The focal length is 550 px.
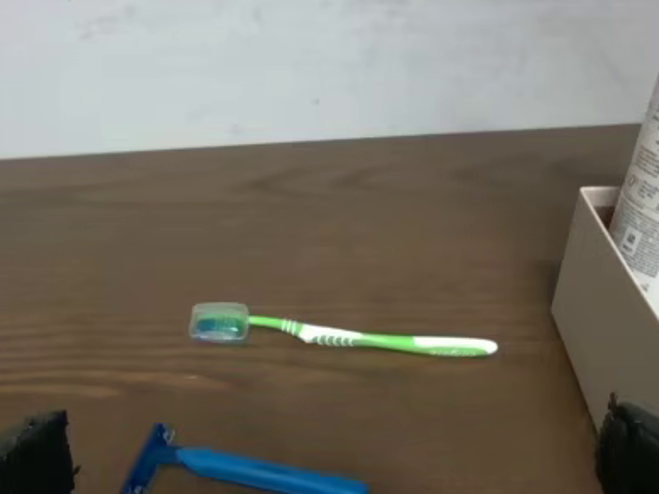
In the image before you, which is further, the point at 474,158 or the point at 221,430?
the point at 474,158

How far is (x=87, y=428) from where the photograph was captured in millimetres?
295

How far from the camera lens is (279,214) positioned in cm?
47.5

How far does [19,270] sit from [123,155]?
0.206m

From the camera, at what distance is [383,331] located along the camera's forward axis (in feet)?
1.151

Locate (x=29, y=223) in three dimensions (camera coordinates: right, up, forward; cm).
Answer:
(-26.1, 2.1, 47.5)

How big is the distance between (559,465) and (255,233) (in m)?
0.276

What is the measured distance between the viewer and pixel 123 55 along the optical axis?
1.756ft

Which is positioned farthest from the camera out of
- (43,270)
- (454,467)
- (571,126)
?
(571,126)

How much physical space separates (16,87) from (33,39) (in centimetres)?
5.5

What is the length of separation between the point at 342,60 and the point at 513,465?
0.418 m

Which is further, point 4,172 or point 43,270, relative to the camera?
point 4,172

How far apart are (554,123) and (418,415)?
0.439m

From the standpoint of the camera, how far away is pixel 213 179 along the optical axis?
0.534m

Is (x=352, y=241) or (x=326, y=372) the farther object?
(x=352, y=241)

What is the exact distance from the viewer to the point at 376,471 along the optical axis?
0.887ft

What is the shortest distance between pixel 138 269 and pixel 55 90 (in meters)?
0.258

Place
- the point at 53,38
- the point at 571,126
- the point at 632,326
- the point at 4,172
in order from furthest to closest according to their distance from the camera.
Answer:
the point at 571,126 → the point at 4,172 → the point at 53,38 → the point at 632,326

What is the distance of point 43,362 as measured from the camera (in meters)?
0.335

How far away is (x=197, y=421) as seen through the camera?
0.973ft

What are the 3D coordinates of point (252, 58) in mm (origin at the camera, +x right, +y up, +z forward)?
(-77, 188, 548)

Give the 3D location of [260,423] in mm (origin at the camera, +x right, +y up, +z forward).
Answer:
(-37, -94, 296)

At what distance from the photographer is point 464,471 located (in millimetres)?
269
